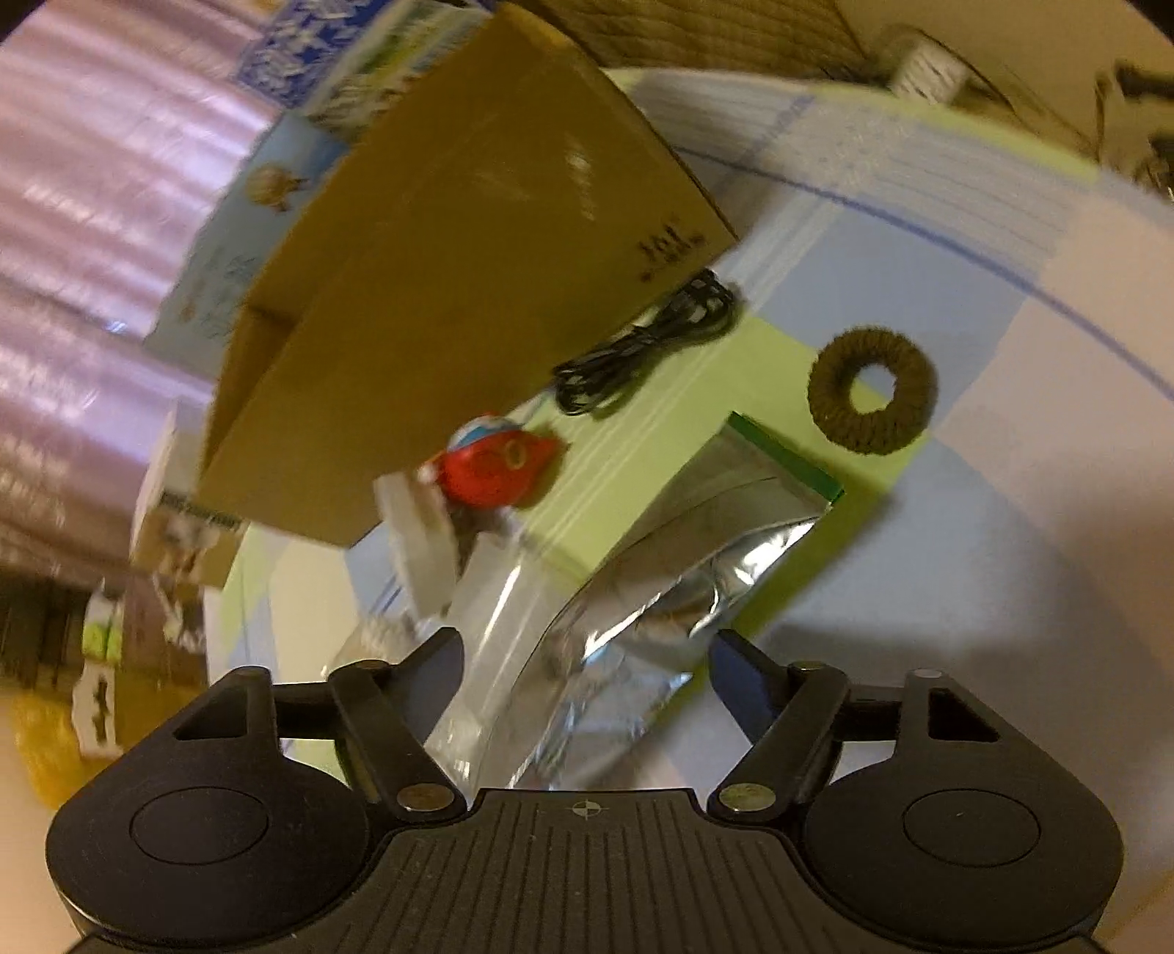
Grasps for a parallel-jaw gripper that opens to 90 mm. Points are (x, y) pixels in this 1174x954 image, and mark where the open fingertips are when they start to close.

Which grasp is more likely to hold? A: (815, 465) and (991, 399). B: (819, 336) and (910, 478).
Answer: B

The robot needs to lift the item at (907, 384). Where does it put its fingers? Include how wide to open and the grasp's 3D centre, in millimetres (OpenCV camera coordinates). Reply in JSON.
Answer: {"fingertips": [[788, 429], [955, 361]], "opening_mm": 70, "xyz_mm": [102, -40, 175]}

